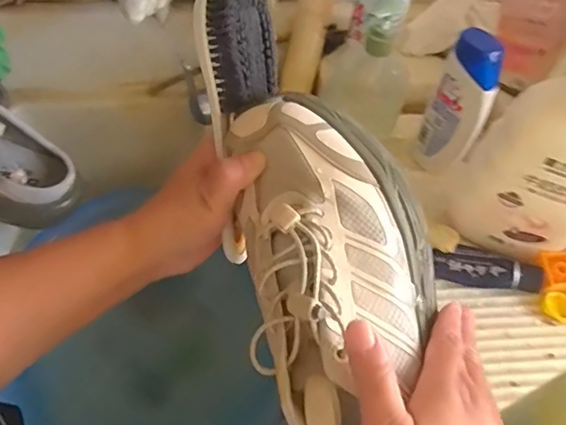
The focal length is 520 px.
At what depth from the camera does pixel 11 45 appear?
621mm

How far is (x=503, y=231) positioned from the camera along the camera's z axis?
505mm

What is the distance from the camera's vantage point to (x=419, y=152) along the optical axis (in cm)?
59.7

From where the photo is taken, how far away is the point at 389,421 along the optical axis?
0.776 feet

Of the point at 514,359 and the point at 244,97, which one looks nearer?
the point at 244,97

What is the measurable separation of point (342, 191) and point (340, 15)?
420mm

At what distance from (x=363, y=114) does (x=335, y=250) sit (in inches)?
12.70

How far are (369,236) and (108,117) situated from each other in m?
0.467

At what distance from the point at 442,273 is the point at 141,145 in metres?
0.399

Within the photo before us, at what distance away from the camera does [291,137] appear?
30.9 centimetres

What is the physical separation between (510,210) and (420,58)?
0.918 ft

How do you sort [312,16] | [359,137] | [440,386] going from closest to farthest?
[440,386], [359,137], [312,16]

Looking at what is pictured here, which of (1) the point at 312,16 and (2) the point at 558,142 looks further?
(1) the point at 312,16

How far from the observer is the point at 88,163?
2.159 ft

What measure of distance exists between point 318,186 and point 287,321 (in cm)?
7.8

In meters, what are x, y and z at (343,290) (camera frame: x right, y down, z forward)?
(0.032, 0.041, 0.283)

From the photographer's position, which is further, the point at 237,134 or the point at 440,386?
the point at 237,134

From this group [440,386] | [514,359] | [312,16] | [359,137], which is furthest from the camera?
[312,16]

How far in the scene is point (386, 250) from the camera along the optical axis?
300mm

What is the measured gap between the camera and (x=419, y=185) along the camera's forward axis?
595 millimetres

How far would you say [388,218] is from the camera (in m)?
0.309

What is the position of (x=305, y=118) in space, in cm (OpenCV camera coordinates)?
(1.3, -5.7, 31.3)

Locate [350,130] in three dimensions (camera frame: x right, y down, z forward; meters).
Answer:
(0.042, -0.051, 0.322)
